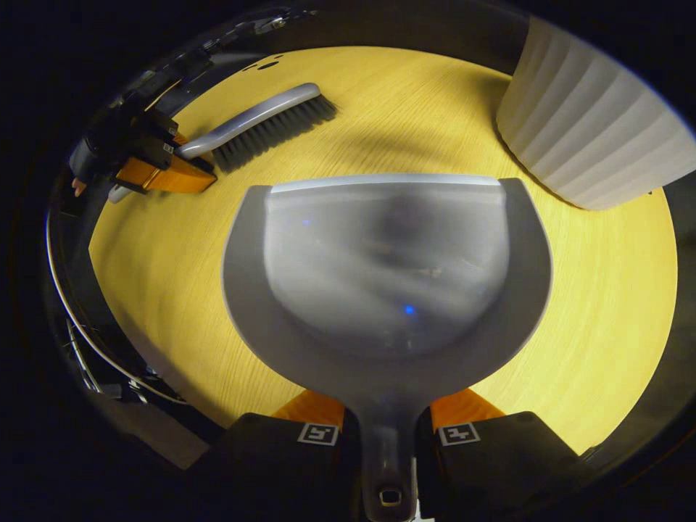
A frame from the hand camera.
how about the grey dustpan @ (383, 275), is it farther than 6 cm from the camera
Yes.
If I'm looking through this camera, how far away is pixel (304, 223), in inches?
Close to 6.6 in.
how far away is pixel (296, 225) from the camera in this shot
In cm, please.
Around 17.0 cm.
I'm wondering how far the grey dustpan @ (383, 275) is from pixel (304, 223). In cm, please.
My estimate is 7.2 cm.
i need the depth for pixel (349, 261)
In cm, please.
Pixel (349, 261) sits about 15.8 cm away.
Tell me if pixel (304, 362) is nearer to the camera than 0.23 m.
Yes.
